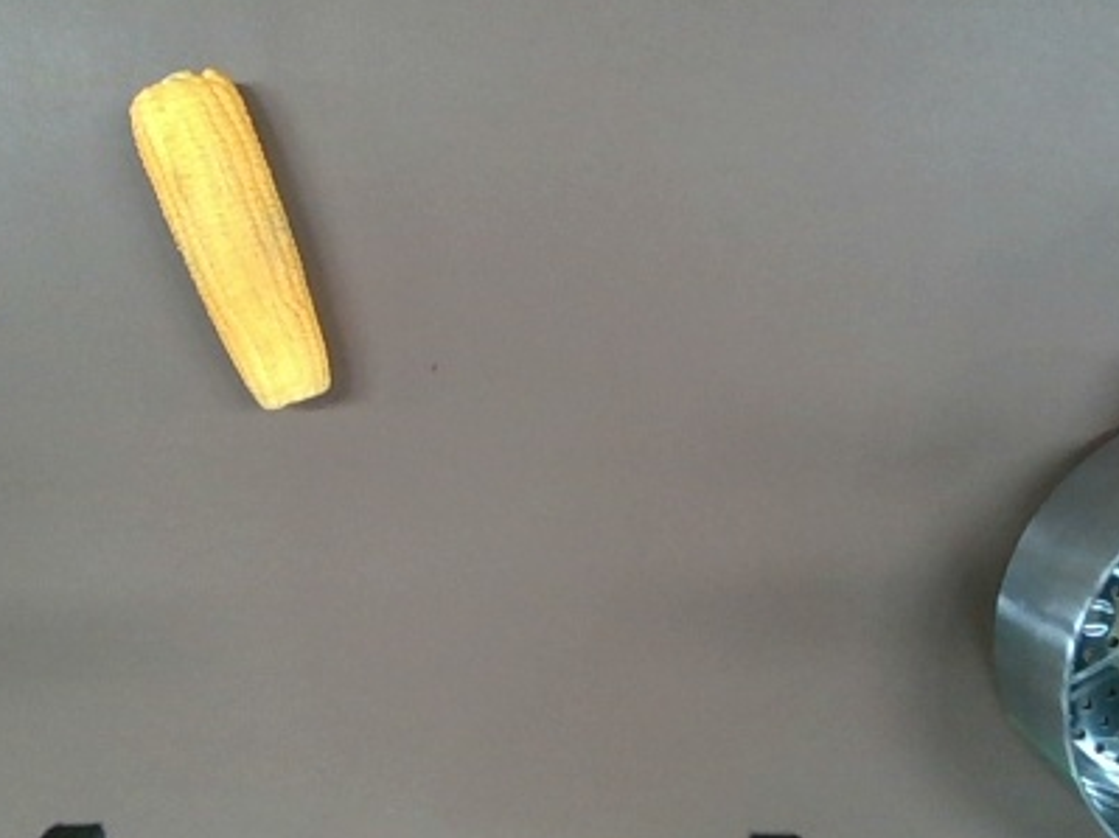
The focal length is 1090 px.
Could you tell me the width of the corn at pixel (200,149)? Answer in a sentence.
The corn at pixel (200,149) is roughly 4.9 centimeters across.

